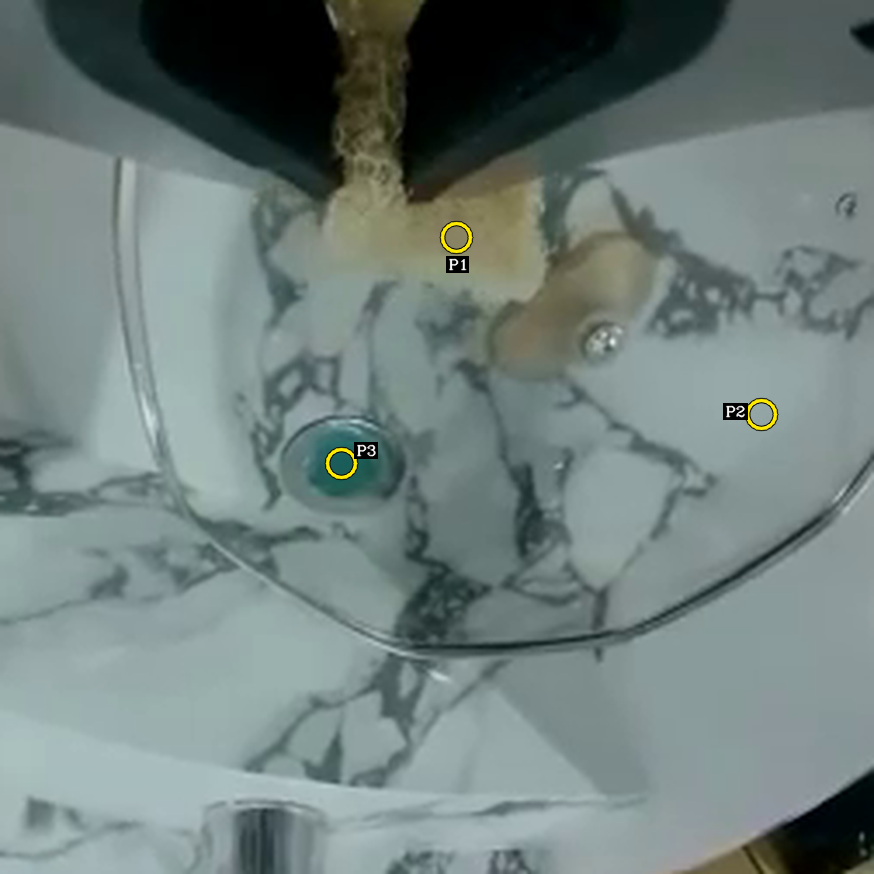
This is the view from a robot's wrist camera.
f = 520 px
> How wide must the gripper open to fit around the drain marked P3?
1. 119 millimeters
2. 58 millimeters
2
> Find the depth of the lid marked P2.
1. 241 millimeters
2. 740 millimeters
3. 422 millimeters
1
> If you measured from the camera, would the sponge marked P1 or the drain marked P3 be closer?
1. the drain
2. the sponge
2
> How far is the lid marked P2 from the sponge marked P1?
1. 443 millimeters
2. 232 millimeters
2
